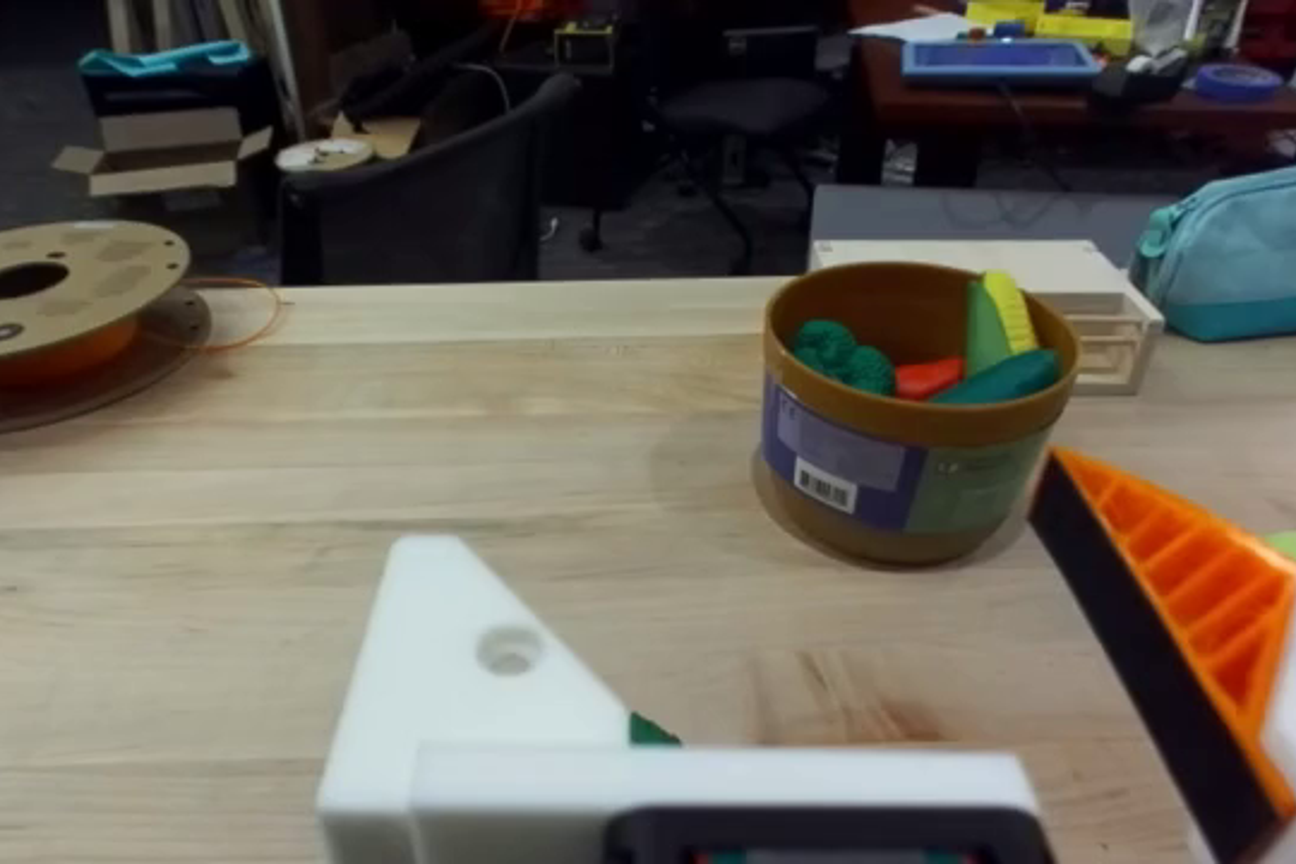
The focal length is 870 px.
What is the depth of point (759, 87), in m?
2.700
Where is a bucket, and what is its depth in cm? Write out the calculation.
Position in the image: (896, 476)
Edge pixels: (764, 408), (1056, 419)
Apparent size = √((1056 − 764)² + (419 − 408)²) = 292 px
Physical size ≈ 12.2 cm
Depth = focal length × physical size / apparent size = 870 × 12.2 / 292 = 36.3 cm
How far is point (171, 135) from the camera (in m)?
2.813
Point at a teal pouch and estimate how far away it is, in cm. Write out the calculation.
Position in the image: (1268, 255)
Edge pixels: (1260, 176), (1277, 331)
Apparent size = √((1277 − 1260)² + (331 − 176)²) = 156 px
Physical size ≈ 10.0 cm
Depth = focal length × physical size / apparent size = 870 × 10.0 / 156 = 55.8 cm
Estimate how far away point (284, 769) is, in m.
0.331
